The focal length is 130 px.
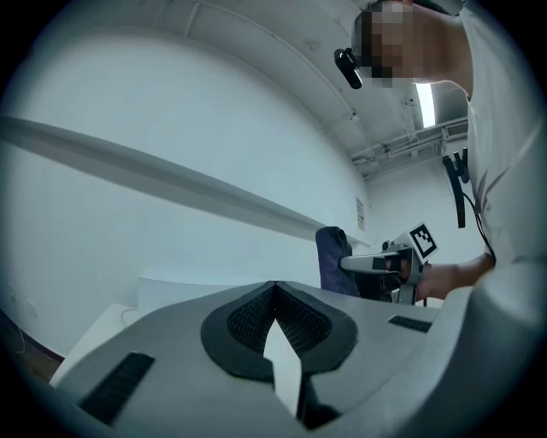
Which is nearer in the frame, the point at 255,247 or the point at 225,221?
the point at 225,221

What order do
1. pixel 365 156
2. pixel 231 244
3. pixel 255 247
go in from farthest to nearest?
pixel 365 156 > pixel 255 247 > pixel 231 244

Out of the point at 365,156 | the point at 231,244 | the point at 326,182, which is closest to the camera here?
the point at 231,244

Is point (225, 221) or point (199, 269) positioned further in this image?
point (225, 221)

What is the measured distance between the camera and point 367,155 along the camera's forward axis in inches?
82.56

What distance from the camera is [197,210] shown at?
73.1 cm

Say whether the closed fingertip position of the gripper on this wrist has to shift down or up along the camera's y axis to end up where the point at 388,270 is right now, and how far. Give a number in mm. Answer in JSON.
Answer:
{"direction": "down", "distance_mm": 34}

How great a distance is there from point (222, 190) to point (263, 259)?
0.586 m

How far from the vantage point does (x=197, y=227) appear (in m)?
0.714

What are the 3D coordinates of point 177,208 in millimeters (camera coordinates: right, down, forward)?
(-568, -61, 658)

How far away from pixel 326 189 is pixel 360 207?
4.183ft

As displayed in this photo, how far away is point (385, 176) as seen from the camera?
2445mm

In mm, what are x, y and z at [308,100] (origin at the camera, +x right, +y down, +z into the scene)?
(487, -1671, 1413)

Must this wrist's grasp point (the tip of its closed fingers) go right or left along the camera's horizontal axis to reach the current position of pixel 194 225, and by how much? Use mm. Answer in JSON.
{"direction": "left", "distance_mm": 485}

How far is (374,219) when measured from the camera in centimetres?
246.8

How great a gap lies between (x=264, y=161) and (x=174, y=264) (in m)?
0.890

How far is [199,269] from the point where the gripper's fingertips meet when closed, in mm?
769

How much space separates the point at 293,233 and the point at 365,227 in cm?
192.6

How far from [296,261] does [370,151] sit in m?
2.537

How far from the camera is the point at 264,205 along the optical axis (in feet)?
3.230

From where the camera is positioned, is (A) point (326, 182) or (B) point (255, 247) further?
(A) point (326, 182)

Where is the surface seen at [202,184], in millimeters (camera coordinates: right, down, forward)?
(-451, -219, 751)

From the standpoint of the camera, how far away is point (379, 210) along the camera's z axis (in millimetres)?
2424

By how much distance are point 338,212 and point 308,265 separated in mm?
764

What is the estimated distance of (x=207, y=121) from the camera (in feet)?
2.150

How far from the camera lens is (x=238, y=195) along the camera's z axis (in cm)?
85.6

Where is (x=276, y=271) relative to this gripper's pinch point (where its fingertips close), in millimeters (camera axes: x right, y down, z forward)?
(16, 383, 904)
